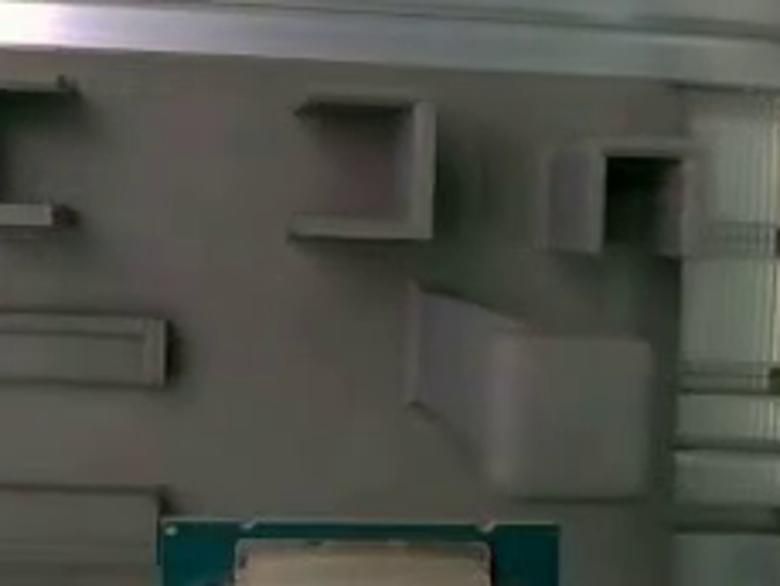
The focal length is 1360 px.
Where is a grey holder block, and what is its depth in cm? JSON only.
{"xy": [546, 410], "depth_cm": 23.4}
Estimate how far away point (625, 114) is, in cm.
37.9
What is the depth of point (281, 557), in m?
0.159
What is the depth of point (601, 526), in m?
0.376
